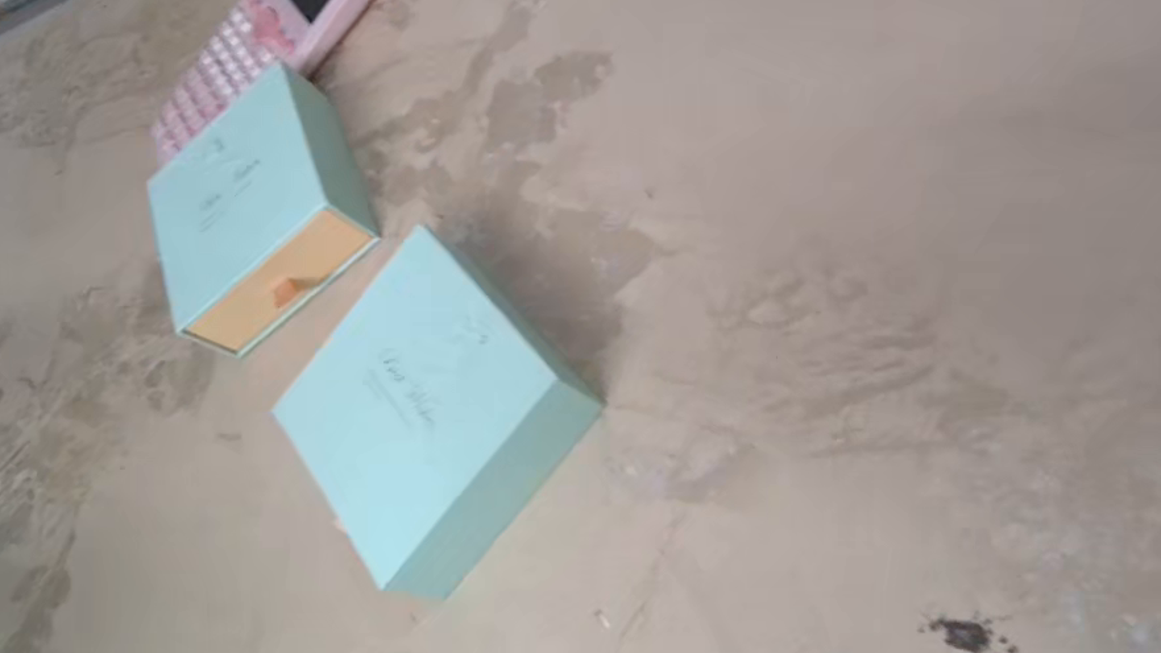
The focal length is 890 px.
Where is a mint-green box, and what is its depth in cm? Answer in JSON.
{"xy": [434, 416], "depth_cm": 31.5}
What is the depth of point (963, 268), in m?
0.279
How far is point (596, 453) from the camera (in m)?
0.322
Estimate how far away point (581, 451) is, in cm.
32.5
